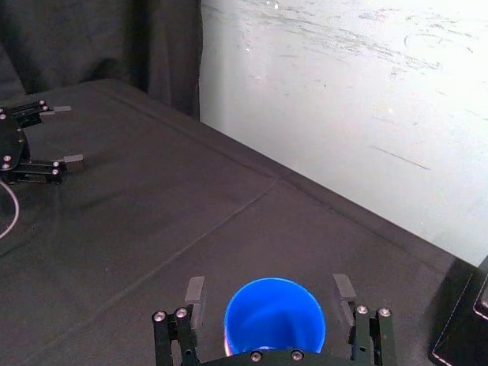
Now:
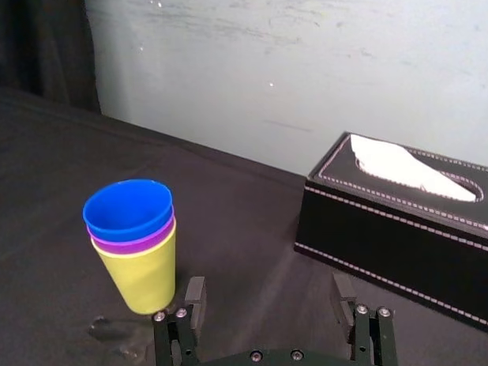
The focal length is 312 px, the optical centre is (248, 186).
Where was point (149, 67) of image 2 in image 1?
[253, 69]
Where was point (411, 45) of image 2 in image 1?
out of view
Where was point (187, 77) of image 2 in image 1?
[292, 86]
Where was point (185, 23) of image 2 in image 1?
[302, 29]
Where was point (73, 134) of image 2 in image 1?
[180, 148]
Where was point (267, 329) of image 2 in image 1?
out of view
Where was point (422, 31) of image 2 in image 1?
out of view
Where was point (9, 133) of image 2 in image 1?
[122, 138]
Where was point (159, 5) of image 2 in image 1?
[276, 6]
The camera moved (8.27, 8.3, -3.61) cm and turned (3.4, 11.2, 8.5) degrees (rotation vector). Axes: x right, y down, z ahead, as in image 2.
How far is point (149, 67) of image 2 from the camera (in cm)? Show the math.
Match in image 1: (253, 69)
Lens distortion: small
Corrected for the turn = (253, 69) rotated by (-3.4, -11.2, -8.5) degrees = (176, 93)
Parallax in x = 176 − 149 = 27 px
Pixels from centre = 176 − 248 = -72 px
Depth = (focal length × move right − pixels from centre × move ahead) ÷ parallax = (312 × 8.27 − (-72) × (-3.61)) ÷ 27 = (2580.24 − 259.92) ÷ 27 = 2320.32 ÷ 27 = 85.9 cm
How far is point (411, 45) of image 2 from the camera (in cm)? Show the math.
Match in image 1: out of view, so can't triangulate
Depth by eye ≈ 53.2 cm
